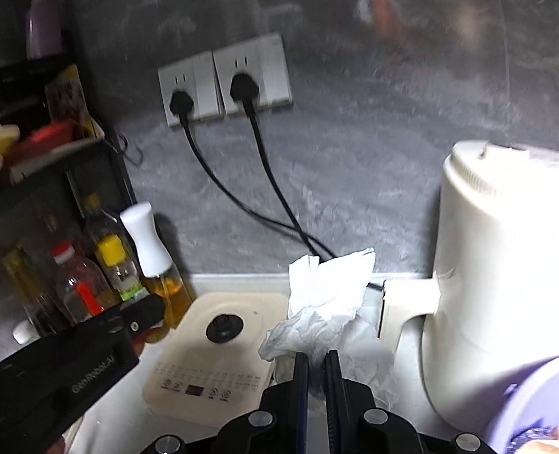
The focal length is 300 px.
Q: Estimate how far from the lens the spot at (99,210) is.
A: 42.0 centimetres from the camera.
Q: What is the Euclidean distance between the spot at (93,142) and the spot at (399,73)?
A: 41.2 centimetres or so.
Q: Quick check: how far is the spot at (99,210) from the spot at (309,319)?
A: It comes to 41.2 centimetres.
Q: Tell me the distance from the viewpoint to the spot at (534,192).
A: Somewhere near 13.3 centimetres.
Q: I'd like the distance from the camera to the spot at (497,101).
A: About 26.7 centimetres from the camera.
